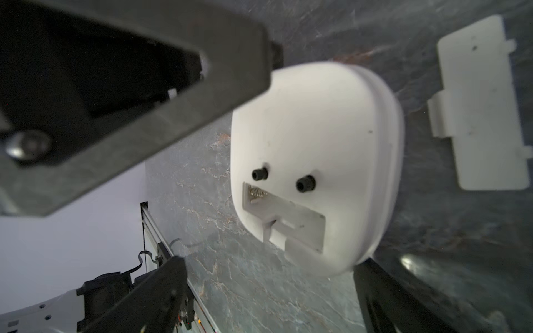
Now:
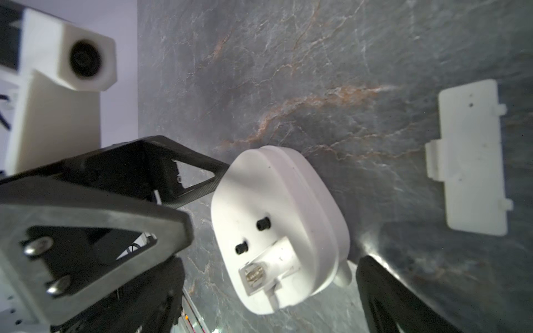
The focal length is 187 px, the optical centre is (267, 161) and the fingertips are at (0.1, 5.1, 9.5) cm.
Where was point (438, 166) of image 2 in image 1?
[443, 121]
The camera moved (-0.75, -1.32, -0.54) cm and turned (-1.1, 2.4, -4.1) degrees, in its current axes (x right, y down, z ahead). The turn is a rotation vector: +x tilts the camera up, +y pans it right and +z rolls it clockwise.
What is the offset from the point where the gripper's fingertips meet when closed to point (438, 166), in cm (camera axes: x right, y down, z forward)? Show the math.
Match in image 1: (443, 121)
Lens distortion: small, but non-square pixels can throw off triangulation
Depth ~ 8.5 cm
Right of the camera = (x - centre x) * depth / focal length = (438 - 267) * 8.5 / 187 = 7.8 cm
Down from the camera = (y - centre y) * depth / focal length = (166 - 161) * 8.5 / 187 = 0.2 cm
From the fingertips = (right, down, depth) - fingertips = (7.8, 0.2, 8.5) - (0.1, 5.1, 9.5) = (7.7, -4.9, -1.0) cm
Between the fingers? no
